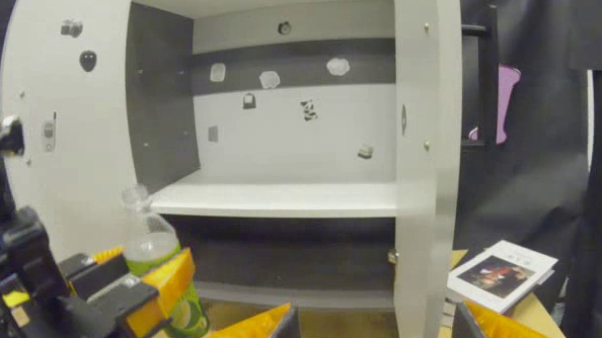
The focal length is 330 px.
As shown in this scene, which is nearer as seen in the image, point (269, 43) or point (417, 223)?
point (417, 223)

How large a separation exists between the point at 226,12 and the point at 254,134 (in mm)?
344

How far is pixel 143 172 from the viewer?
0.563m

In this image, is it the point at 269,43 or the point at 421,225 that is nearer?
the point at 421,225

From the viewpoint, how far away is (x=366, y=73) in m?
0.667

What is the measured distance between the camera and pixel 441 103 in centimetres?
19.1

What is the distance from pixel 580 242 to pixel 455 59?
1.119m

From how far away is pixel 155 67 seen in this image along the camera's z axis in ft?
1.903

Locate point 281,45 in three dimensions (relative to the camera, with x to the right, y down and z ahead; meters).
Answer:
(-0.056, -0.315, 0.685)

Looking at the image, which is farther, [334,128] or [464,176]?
[464,176]

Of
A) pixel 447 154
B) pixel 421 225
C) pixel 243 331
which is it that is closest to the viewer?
pixel 243 331

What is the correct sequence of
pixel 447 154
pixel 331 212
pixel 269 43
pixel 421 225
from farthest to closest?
pixel 269 43 > pixel 331 212 > pixel 421 225 > pixel 447 154

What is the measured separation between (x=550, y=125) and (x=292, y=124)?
80.6cm

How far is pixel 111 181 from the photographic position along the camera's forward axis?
0.472 meters

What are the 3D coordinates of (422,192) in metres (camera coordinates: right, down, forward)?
(0.104, 0.023, 0.265)

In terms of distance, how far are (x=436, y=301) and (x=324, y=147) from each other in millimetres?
530

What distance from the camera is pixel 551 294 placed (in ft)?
2.993

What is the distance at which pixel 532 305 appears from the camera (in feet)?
1.833

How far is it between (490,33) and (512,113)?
0.824 m

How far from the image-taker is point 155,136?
0.605m

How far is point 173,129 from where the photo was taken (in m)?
0.669

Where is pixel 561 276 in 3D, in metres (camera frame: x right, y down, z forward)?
(0.981, 0.475, 0.882)

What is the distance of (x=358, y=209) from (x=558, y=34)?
0.955 meters
